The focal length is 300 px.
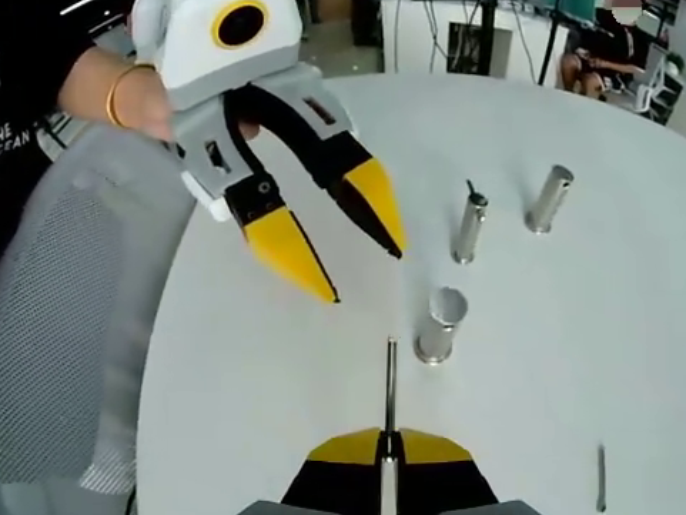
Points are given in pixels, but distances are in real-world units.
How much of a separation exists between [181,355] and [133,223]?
161 mm

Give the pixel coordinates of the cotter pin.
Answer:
(391, 391)

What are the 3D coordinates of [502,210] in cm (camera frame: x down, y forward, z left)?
(-4.6, 24.4, -14.2)

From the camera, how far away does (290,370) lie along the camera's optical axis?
0.629 feet

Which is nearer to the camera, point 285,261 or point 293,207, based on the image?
point 285,261

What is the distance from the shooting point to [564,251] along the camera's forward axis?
21.0cm

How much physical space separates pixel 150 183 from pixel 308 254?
10.65 inches

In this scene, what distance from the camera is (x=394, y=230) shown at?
5.44 inches

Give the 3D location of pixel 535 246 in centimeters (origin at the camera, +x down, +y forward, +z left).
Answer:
(-1.4, 21.8, -16.1)

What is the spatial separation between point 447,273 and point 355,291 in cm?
7.0

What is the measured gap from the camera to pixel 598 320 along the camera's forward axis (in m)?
0.170

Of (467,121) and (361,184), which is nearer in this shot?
(361,184)

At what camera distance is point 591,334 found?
6.52 inches

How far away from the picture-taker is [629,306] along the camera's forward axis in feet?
0.554

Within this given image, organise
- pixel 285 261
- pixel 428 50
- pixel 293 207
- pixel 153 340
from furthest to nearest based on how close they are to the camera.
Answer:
pixel 428 50
pixel 293 207
pixel 153 340
pixel 285 261

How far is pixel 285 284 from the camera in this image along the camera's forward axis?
0.231 metres

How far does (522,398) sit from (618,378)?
0.296 feet

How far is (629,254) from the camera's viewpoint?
196mm
